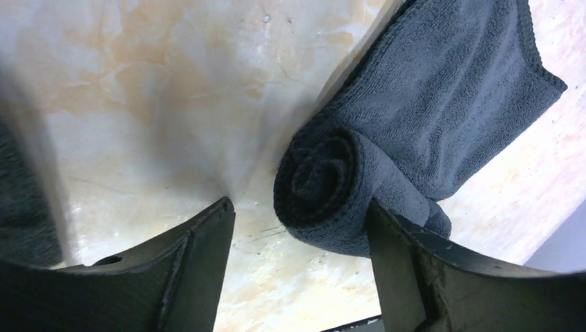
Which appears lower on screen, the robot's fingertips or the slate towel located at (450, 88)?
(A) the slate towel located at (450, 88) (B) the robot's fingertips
(B) the robot's fingertips
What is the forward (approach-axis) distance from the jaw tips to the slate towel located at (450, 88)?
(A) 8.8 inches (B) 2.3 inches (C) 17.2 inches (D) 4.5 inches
(B) 2.3 inches
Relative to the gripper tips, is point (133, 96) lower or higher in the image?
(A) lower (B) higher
(B) higher
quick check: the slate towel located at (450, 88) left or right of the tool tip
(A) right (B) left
(A) right
